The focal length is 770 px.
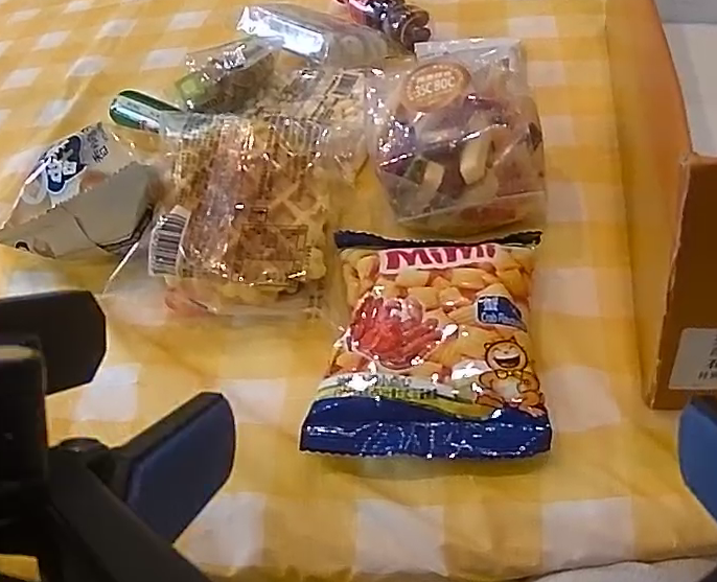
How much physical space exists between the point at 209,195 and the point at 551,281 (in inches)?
5.82

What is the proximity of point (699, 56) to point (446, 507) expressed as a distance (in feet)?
1.002

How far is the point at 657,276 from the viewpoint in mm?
241

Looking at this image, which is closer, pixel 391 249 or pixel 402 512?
pixel 402 512

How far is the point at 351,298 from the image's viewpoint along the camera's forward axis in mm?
314

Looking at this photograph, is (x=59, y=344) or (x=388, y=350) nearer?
(x=59, y=344)

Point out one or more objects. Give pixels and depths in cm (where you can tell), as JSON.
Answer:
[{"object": "MiMi crisp bag", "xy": [436, 341], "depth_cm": 27.5}, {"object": "clear waffle bag", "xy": [253, 226]}]

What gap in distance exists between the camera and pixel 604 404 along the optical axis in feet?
0.899

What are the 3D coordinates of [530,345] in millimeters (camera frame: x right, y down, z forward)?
(62, 20, 281)

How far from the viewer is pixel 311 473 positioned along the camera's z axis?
0.276 m

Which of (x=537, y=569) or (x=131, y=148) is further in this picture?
(x=131, y=148)

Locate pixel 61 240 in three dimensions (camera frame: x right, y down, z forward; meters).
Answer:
(-0.141, -0.021, 0.353)

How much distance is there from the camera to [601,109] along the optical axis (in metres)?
0.394

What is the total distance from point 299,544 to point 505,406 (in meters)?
0.085

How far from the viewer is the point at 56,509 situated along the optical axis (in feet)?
0.272

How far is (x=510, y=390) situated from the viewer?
26.4cm

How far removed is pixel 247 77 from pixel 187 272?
14.4 centimetres

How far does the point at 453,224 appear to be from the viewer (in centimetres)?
33.0
